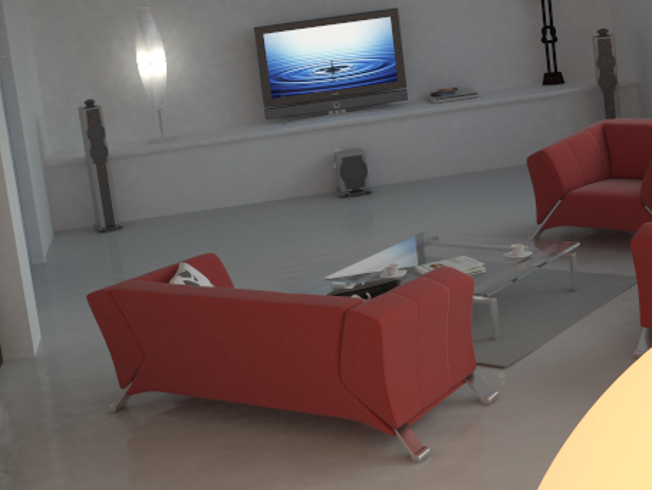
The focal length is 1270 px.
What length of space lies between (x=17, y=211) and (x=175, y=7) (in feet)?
14.0

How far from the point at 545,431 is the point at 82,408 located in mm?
2535

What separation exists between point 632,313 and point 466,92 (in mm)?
4911

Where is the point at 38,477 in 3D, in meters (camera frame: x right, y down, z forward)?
(-1.38, 1.12, 6.14)

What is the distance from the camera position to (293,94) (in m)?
11.9

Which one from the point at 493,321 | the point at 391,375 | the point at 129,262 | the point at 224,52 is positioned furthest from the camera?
the point at 224,52

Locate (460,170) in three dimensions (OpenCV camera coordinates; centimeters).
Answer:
(124, -70, 1188)

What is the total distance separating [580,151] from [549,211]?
20.1 inches

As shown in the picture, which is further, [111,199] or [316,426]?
[111,199]

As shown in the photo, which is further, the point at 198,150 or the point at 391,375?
the point at 198,150

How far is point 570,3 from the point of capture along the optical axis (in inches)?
482

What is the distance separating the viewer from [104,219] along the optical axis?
36.9 feet

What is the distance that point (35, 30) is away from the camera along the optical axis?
38.4ft

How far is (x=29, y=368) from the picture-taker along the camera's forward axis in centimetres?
777

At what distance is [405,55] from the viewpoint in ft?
39.9

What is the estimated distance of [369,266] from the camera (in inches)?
316

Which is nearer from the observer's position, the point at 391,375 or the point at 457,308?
the point at 391,375

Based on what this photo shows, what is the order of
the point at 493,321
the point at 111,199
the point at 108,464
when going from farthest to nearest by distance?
the point at 111,199 → the point at 493,321 → the point at 108,464

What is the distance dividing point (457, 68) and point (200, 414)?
6.42m

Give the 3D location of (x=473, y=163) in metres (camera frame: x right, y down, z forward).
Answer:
(1.36, -0.76, 11.87)

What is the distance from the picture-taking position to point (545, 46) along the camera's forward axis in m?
12.3

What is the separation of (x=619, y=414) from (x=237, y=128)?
9916 millimetres

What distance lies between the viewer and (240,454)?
6140 mm
